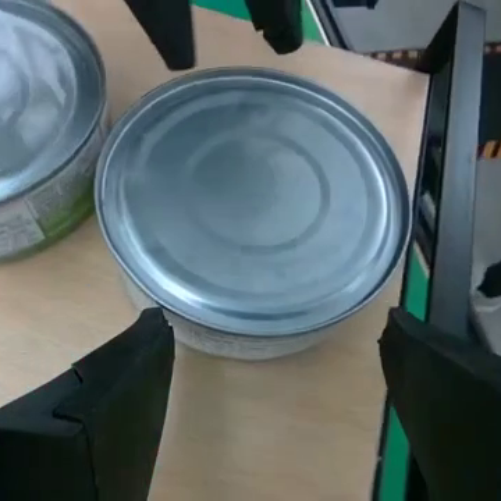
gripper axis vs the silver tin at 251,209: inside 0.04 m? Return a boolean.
True

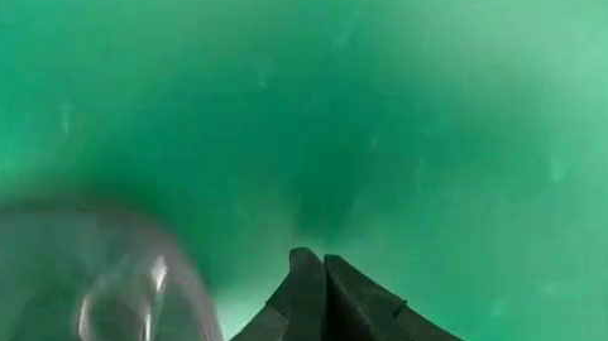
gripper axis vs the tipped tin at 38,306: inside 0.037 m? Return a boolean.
False

